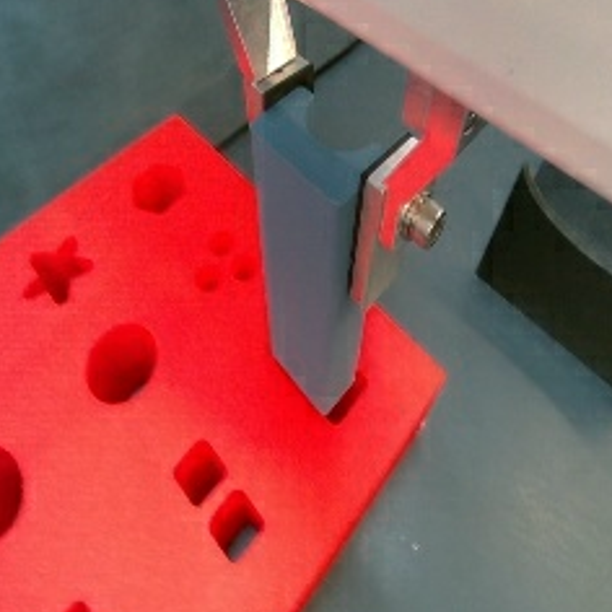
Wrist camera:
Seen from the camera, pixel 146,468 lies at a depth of 7.1 inches.
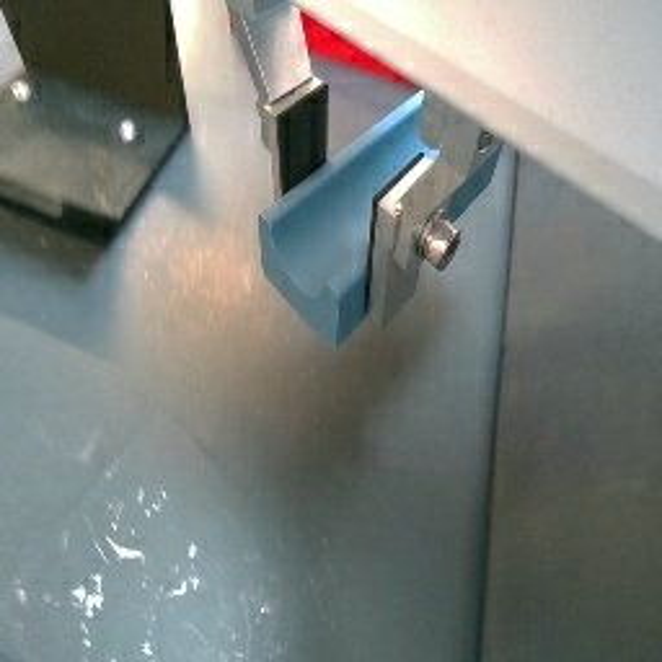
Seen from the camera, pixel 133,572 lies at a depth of 5.8 inches.
